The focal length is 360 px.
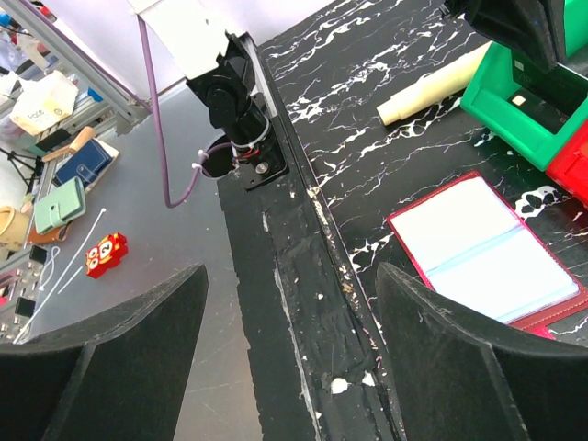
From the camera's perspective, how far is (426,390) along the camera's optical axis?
0.309ft

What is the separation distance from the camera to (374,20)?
1.913 ft

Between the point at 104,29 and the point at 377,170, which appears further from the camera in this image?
the point at 104,29

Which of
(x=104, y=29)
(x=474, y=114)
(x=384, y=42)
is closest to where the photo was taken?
(x=474, y=114)

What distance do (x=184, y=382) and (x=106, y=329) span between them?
50 mm

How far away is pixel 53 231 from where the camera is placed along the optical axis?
67.2 cm

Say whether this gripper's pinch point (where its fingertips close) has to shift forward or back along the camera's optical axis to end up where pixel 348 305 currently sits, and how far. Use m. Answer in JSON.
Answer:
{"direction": "forward", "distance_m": 0.218}

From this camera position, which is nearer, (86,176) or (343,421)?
(343,421)

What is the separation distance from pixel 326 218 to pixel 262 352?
167mm

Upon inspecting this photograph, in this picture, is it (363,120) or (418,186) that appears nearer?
(418,186)

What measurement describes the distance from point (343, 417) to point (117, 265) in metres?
0.413

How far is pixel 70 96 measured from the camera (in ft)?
2.947

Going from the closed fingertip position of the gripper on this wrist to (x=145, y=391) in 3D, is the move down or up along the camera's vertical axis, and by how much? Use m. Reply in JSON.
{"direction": "down", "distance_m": 0.022}

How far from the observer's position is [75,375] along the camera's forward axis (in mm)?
61

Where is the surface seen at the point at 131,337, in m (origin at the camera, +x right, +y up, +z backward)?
(-0.037, -0.026, -0.081)

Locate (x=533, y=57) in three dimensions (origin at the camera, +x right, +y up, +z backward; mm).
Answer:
(200, 140, -298)

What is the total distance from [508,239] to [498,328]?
10.93 inches

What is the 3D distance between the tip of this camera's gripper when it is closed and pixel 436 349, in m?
0.072

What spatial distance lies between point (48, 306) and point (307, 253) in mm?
462

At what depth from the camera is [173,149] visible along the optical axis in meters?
0.652

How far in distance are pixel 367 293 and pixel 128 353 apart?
0.304 meters

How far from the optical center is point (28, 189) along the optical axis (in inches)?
102.15

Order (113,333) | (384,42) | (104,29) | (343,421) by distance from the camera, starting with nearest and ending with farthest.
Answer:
(113,333) < (343,421) < (384,42) < (104,29)

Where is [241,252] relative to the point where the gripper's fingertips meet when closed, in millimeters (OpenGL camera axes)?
(-66, -16, -310)

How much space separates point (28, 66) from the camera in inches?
45.85

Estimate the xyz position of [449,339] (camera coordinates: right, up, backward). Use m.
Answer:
(0.035, -0.026, -0.081)

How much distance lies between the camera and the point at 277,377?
1.171 ft
